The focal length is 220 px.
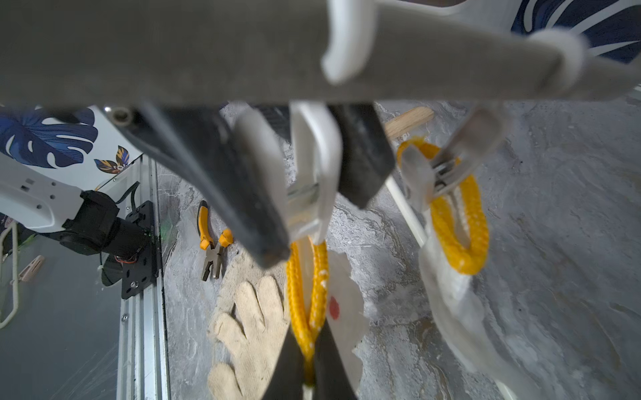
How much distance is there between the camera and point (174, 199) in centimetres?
51.1

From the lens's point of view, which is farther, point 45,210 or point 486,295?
point 45,210

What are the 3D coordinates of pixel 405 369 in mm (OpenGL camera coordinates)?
(100, -172, -237)

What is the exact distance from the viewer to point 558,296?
0.222 metres

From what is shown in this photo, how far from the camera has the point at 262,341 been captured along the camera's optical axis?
0.953 ft

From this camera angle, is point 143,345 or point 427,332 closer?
point 427,332

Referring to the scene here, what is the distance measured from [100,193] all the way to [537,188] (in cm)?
66.0

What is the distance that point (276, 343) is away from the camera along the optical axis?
283 mm

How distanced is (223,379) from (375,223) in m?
0.276

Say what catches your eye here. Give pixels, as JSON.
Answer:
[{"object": "yellow cuff", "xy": [305, 287]}, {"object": "white clip", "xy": [312, 166]}]

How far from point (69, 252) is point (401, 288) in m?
0.754

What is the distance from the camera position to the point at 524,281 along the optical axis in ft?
0.773

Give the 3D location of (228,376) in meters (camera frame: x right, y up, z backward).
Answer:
(-0.105, -0.217, -0.288)

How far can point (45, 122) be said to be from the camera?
1.682 ft

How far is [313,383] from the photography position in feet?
0.217

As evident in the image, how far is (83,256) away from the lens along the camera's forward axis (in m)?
0.523

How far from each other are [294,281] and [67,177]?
827 mm

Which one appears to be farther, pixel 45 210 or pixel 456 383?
pixel 45 210
